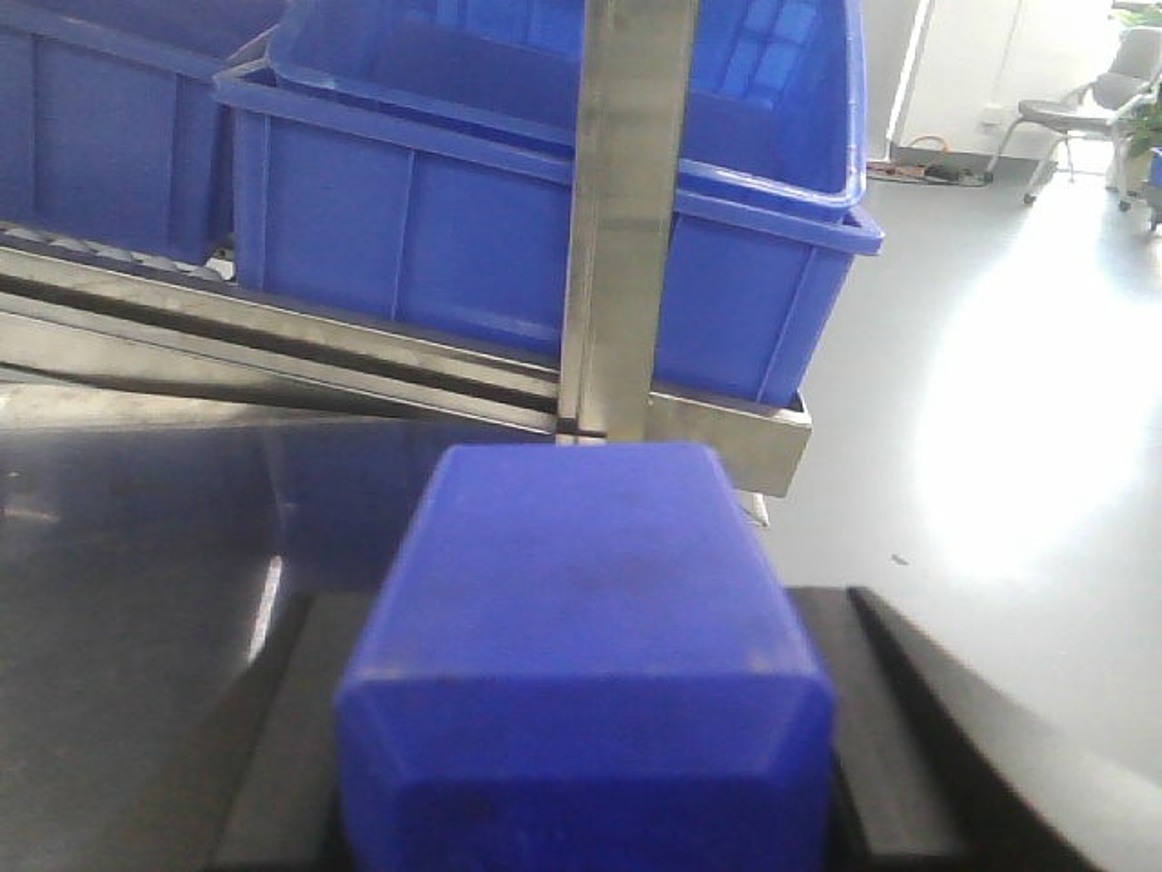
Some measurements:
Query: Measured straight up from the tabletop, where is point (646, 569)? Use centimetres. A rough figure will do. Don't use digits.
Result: twenty-five centimetres
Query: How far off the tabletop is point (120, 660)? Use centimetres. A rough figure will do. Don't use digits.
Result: zero centimetres
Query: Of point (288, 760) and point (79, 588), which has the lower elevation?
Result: point (79, 588)
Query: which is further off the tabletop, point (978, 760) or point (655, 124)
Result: point (978, 760)
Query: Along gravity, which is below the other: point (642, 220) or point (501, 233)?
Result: point (501, 233)
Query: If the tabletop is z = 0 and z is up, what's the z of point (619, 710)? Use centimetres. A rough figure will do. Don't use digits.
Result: twenty-five centimetres
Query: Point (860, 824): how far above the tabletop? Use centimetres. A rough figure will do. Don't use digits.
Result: twenty-four centimetres
